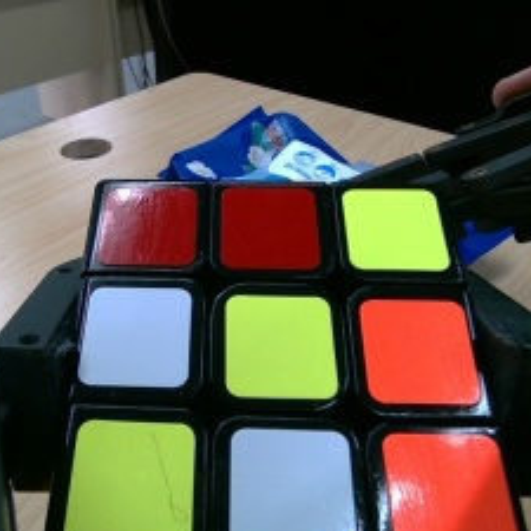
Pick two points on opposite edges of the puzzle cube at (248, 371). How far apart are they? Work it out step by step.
Actual size ≈ 6.4 cm
Edges: (76, 371), (484, 371)
Size in pixels = 484 - 76 = 408 px
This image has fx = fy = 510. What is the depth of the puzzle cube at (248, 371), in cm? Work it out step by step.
Depth = focal length · actual size / size in pixels = 510 · 6.4 / 408 = 8.0 cm
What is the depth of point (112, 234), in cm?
9.3
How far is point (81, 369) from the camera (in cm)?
8.1
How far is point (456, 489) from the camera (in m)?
0.072
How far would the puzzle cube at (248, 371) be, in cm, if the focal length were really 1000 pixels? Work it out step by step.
Depth = focal length · actual size / size in pixels = 1000 · 6.4 / 408 = 15.7 cm
